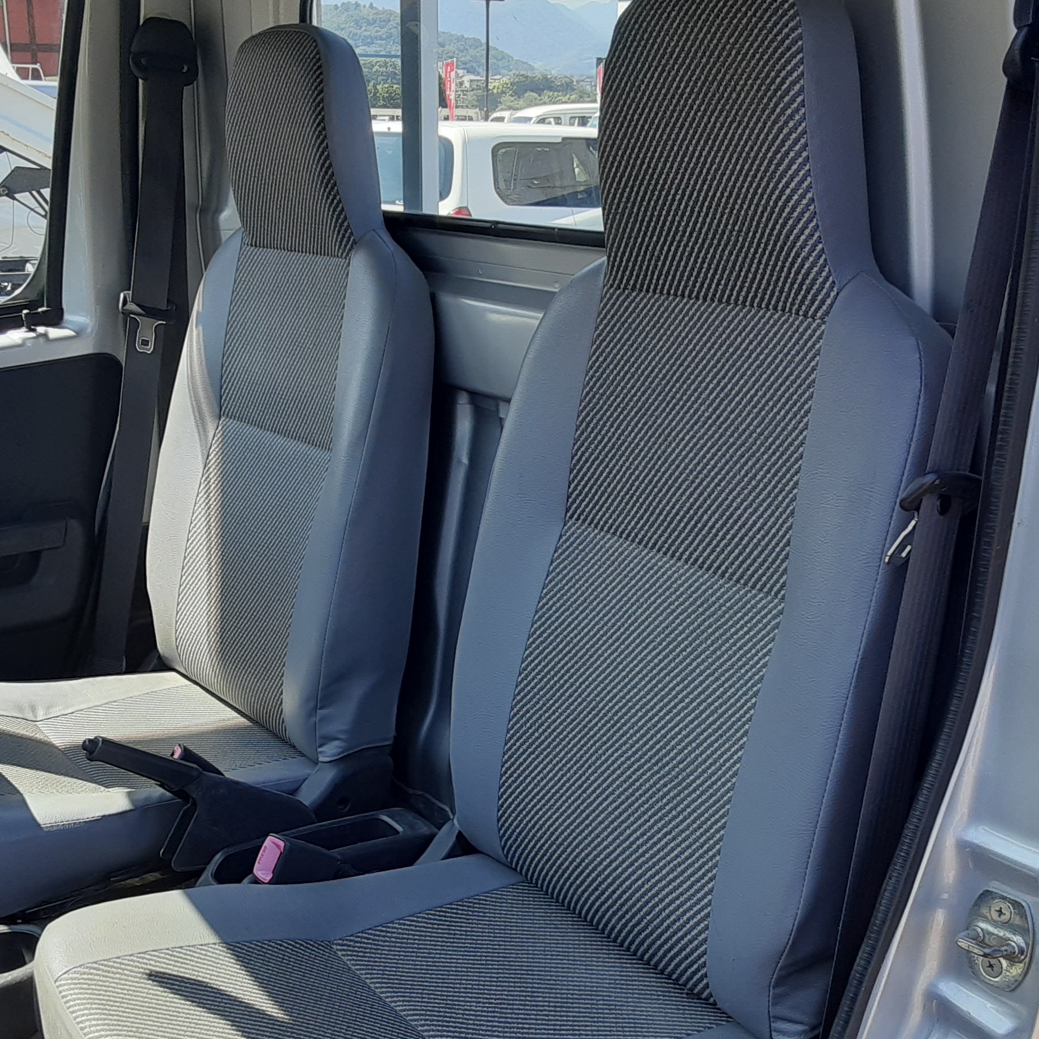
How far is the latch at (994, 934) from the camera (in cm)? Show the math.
Edge pixels: (996, 891), (997, 988)
Actual size ≈ 6.4 cm
Size in pixels = sqrt((997 - 996)^2 + (988 - 891)^2) = 97 px
Focal length ≈ 1440 px
Distance from the camera = focal length * actual size / size in pixels = 1440 * 6.4 / 97 = 95.0 cm
